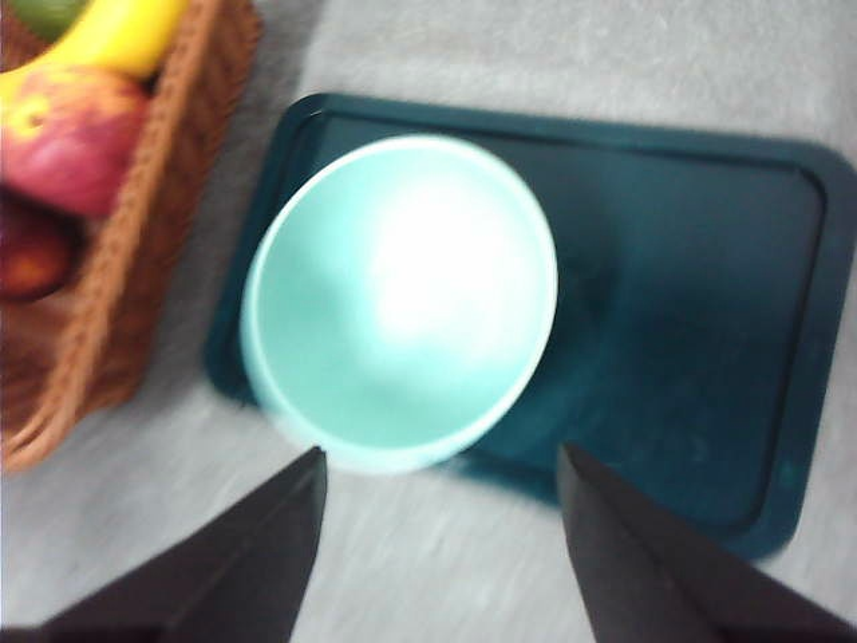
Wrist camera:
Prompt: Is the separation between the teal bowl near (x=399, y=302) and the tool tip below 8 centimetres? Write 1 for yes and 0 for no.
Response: 0

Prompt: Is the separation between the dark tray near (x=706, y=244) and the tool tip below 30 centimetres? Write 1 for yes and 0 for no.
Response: 1

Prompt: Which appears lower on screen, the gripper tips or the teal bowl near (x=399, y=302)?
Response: the gripper tips

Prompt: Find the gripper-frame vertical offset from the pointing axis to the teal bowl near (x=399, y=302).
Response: 2.0 centimetres down

